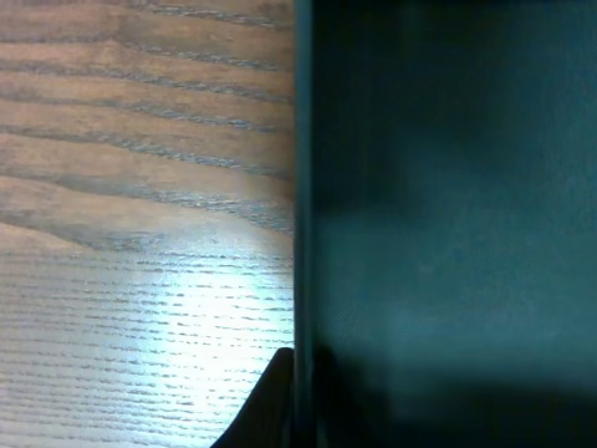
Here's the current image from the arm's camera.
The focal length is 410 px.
Q1. Tell me how far it is between the point at <268, 396> and the point at <363, 335>. I need it in inches. No need to be exact.
A1. 3 inches

Q2. Which has the larger distance to the camera, the point at <525, 44> or the point at <268, 396>?
A2. the point at <525, 44>

Q3. Can you estimate how far the point at <74, 127> is from the point at <208, 227>, in inches? No need to be exact.
A3. 2 inches

Q4. Quick one: depth of the point at <363, 335>, in inches? No need to be exact.
A4. 6 inches

Q5. How far do you reckon the point at <383, 69> is from the point at <554, 40>, in inches? No need to be exact.
A5. 2 inches

Q6. What depth does the camera see the point at <554, 40> at, in inches? No need to be exact.
A6. 5 inches

Q7. What's the range from the camera to the point at <74, 127>, in inches? No need to be exact.
A7. 5 inches

Q8. how far away is the point at <208, 227> from the camera in this shot
I need it in inches. No need to be exact.
A8. 6 inches

